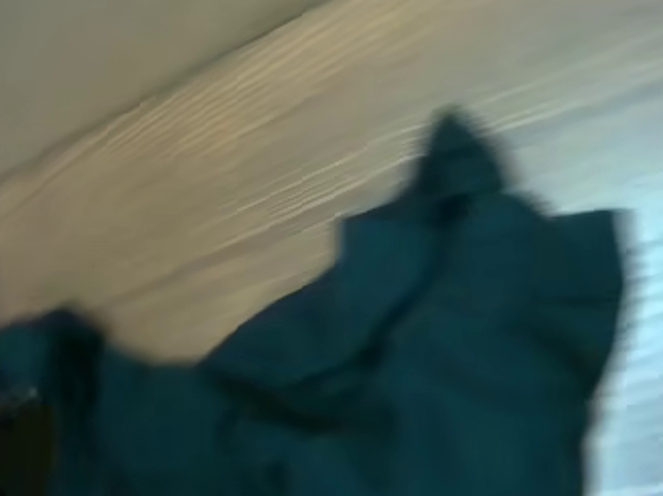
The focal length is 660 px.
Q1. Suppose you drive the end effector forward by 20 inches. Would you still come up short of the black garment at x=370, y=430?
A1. No.

